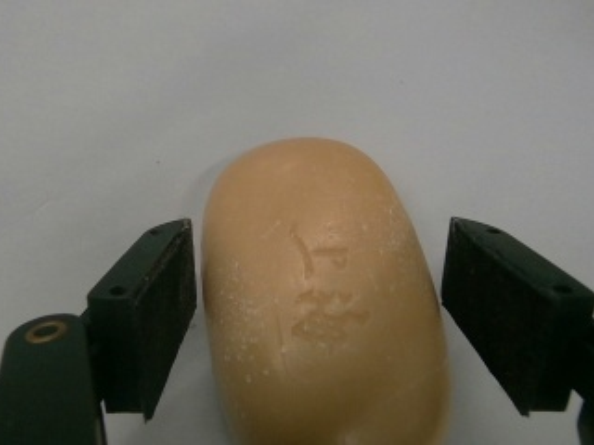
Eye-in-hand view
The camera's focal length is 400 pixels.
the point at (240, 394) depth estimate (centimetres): 8.9
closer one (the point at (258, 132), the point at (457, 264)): point at (457, 264)
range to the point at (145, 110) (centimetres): 14.1
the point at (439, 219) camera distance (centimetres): 13.0
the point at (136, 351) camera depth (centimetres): 6.6
